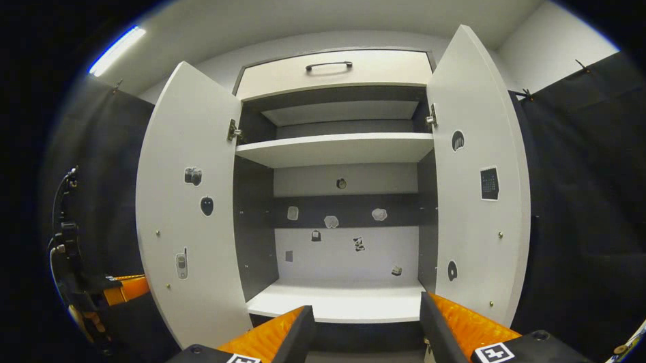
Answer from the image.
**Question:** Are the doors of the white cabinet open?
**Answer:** Yes

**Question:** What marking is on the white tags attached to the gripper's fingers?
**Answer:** The tags have a black-and-white square pattern, like a fiducial marker.

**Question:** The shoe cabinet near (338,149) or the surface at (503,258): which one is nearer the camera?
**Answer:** The surface at (503,258).

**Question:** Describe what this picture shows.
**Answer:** A wide-angle view shows a white cabinet with shelves and small stickers on its surfaces, with dark curtains on both sides and a gripper with orange parts in front.

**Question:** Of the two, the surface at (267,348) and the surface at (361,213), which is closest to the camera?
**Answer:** The surface at (267,348).

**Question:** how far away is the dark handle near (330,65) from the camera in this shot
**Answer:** Approx. 34.5 cm.

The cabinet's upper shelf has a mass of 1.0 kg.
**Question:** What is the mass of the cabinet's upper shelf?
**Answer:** 1.0 kg

